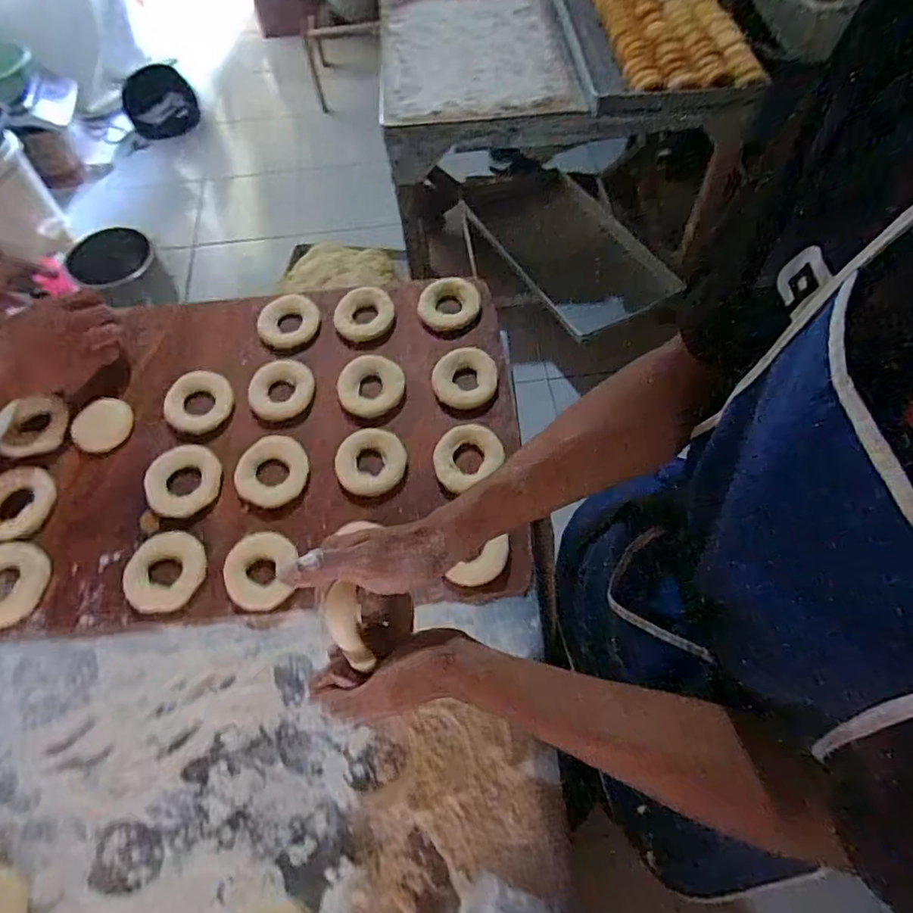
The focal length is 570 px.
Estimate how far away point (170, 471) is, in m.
0.59
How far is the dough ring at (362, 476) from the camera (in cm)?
60.1
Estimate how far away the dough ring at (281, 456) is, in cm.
60.0
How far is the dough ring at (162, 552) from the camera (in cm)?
55.5
